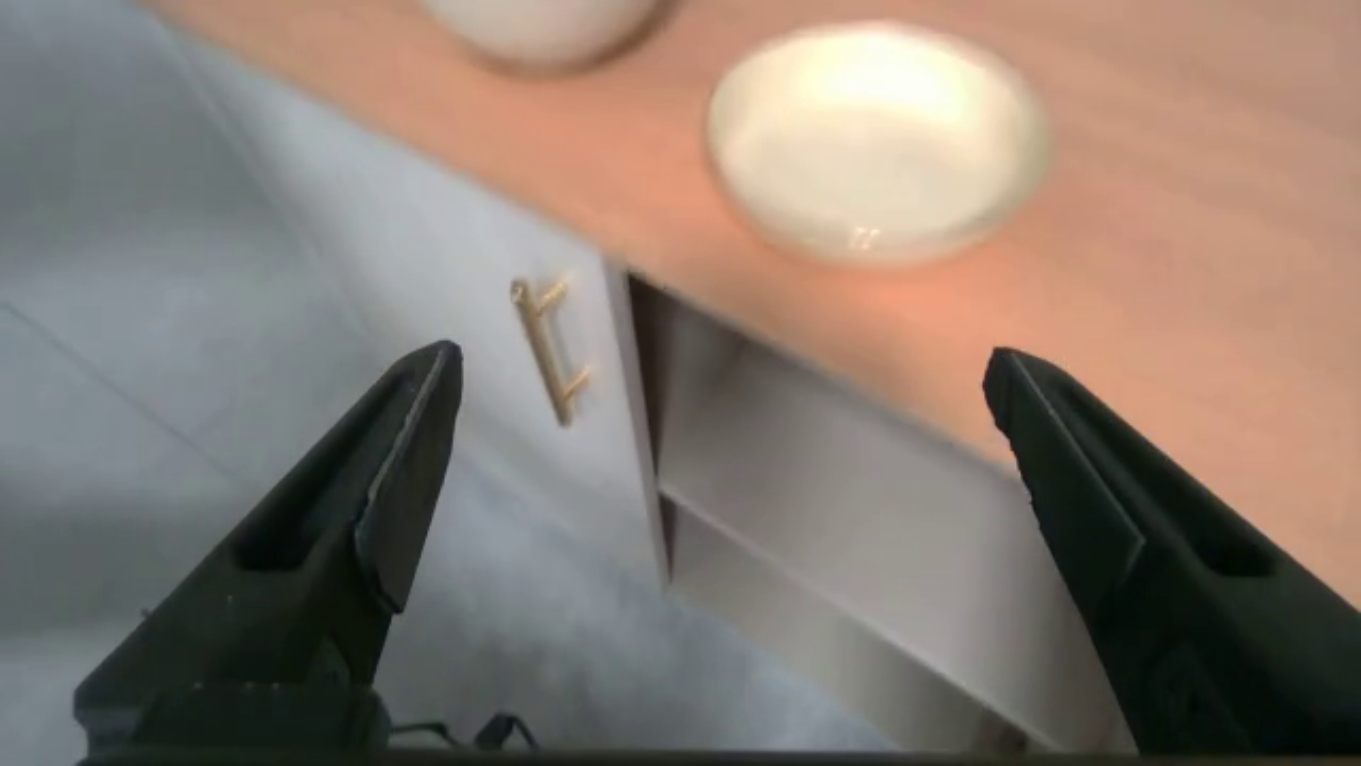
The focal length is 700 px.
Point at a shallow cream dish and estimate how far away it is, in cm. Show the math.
Pixel: (879, 141)
Opposite edges: (720, 175), (1036, 106)
Apparent span = sqrt((1036 - 720)**2 + (175 - 106)**2) = 323 px
True span ~ 14.7 cm
Distance = focal length * true span / apparent span = 700 * 14.7 / 323 = 31.9 cm
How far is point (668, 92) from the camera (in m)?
0.371
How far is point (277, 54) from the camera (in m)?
0.421
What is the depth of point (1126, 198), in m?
0.313
